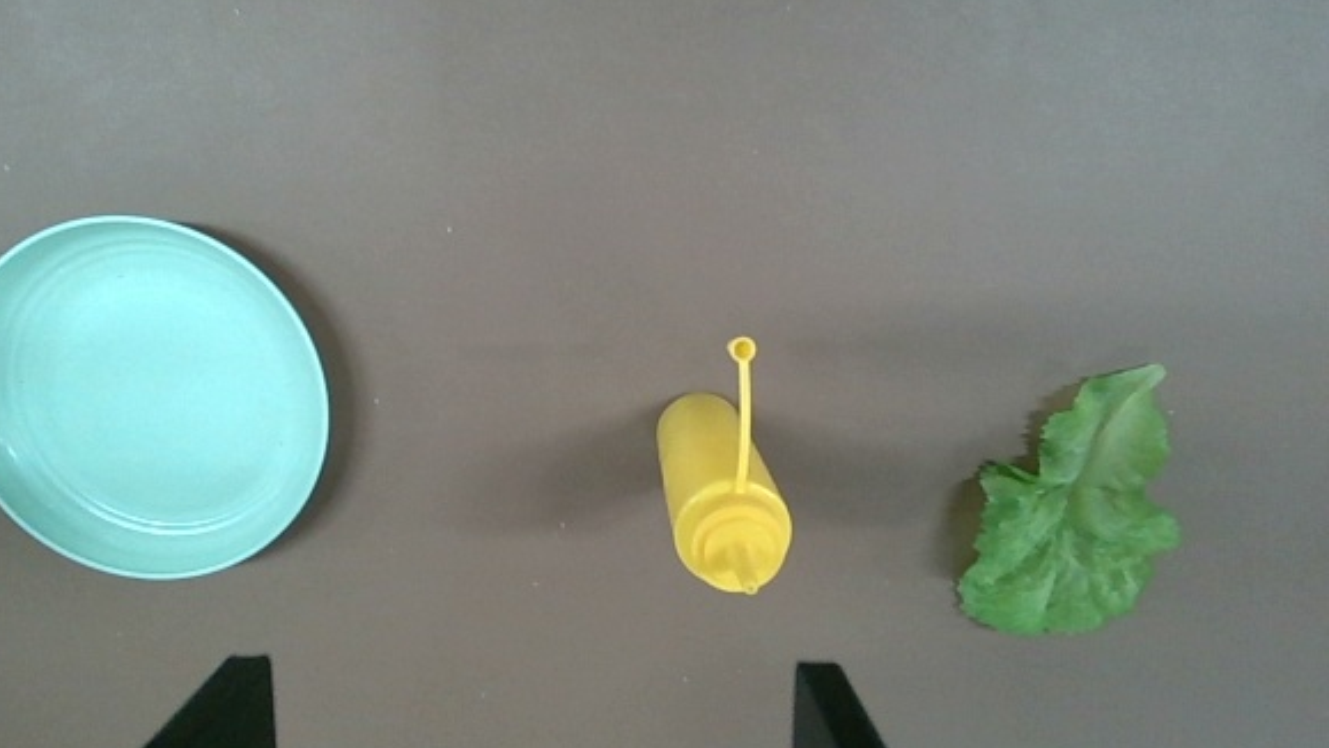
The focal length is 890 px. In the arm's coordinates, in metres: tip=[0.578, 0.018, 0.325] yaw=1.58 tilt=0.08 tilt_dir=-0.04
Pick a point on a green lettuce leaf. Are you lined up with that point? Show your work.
Green lettuce leaf: at (1075, 519)
Where the gripper would land: (577, 354)
Gap right in the picture ≈ 0.279 m
Gap up in the picture ≈ -0.096 m
Picture right, in the arm's axes = (cos(yaw), sin(yaw)) = (cos(1.58), sin(1.58)) = (-0.009, 1.000)
Picture up, in the arm's axes = (-sin(yaw), cos(yaw)) = (-1.000, -0.009)
Move = gap right * picture right + gap up * picture up = 0.279 * (-0.009, 1.000) + (-0.096) * (-1.000, -0.009) = (0.093, 0.280) m
New position = tip + move = (0.578, 0.018) + (0.093, 0.280) = (0.671, 0.298) m
Length of the move = sqrt(0.093^2 + 0.280^2) = 0.295 m
Lined up (within 0.02 m)? 0.295 >= 0.02, so no
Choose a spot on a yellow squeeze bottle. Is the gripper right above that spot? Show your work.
Yellow squeeze bottle: at (726, 496)
Where the gripper would land: (577, 354)
Gap right in the picture ≈ 0.062 m
Gap up in the picture ≈ -0.032 m
Picture right, in the arm's axes = (cos(yaw), sin(yaw)) = (cos(1.58), sin(1.58)) = (-0.009, 1.000)
Picture up, in the arm's axes = (-sin(yaw), cos(yaw)) = (-1.000, -0.009)
Move = gap right * picture right + gap up * picture up = 0.062 * (-0.009, 1.000) + (-0.032) * (-1.000, -0.009) = (0.031, 0.062) m
New position = tip + move = (0.578, 0.018) + (0.031, 0.062) = (0.609, 0.080) m
Length of the move = sqrt(0.031^2 + 0.062^2) = 0.069 m
Lined up (within 0.02 m)? 0.069 >= 0.02, so no
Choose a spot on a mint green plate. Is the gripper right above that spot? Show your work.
Mint green plate: at (138, 393)
Where the gripper would land: (577, 354)
Gap right in the picture ≈ -0.240 m
Gap up in the picture ≈ -0.020 m
Picture right, in the arm's axes = (cos(yaw), sin(yaw)) = (cos(1.58), sin(1.58)) = (-0.009, 1.000)
Picture up, in the arm's axes = (-sin(yaw), cos(yaw)) = (-1.000, -0.009)
Move = gap right * picture right + gap up * picture up = -0.240 * (-0.009, 1.000) + (-0.020) * (-1.000, -0.009) = (0.022, -0.240) m
New position = tip + move = (0.578, 0.018) + (0.022, -0.240) = (0.600, -0.222) m
Length of the move = sqrt(0.022^2 + (-0.240)^2) = 0.241 m
Lined up (within 0.02 m)? 0.241 >= 0.02, so no
